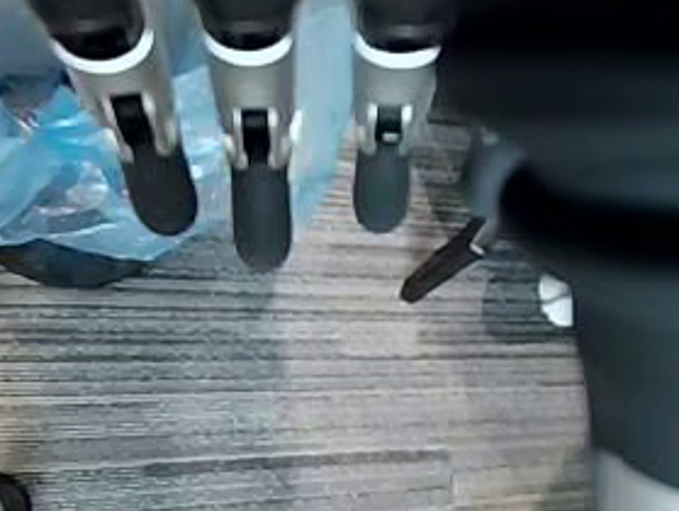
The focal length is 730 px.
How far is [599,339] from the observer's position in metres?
0.061

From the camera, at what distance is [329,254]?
0.647 m

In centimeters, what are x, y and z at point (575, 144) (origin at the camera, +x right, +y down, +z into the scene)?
(1.8, -0.8, 5.8)

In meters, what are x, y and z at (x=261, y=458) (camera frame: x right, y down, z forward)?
(-0.062, 0.162, 0.571)

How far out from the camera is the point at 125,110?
0.131m

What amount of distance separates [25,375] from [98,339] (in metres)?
0.058

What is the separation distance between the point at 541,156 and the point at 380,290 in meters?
0.596

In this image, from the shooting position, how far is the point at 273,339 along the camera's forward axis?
605mm

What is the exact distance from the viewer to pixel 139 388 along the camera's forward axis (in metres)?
0.552

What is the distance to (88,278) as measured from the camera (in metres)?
0.547

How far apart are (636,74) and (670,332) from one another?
0.019m

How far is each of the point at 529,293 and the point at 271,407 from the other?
28.5 cm

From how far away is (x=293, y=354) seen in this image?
607 millimetres

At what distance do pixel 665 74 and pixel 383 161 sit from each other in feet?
0.349

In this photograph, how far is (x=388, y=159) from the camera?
160mm

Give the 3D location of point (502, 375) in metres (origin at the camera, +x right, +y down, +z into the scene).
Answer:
(0.153, 0.112, 0.678)

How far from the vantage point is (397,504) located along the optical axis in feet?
1.981

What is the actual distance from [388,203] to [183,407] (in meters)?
0.431
